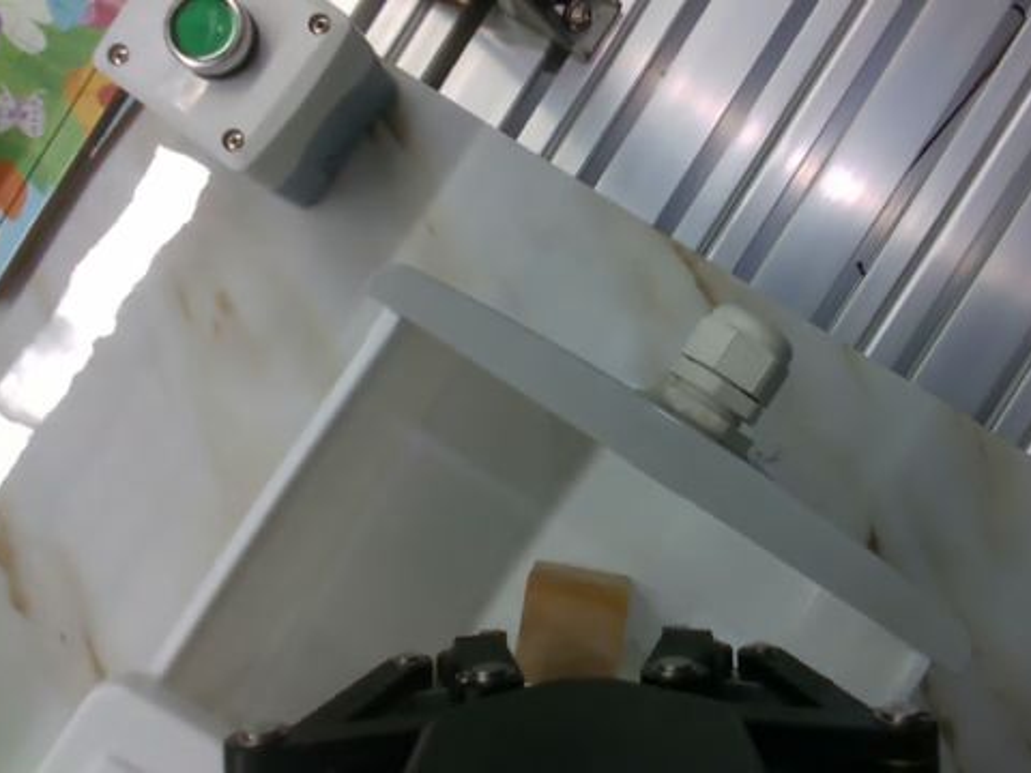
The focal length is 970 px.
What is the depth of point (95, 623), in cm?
41.5
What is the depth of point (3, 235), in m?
0.411
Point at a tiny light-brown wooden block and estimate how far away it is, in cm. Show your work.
Location: (572, 643)
Edge pixels: (523, 619), (623, 635)
Span in the image = sqrt((623 - 523)^2 + (635 - 619)^2) = 101 px
True span: about 2.9 cm
Distance from the camera = focal length * true span / span in the image = 970 * 2.9 / 101 = 27.9 cm
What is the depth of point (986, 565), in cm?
40.8
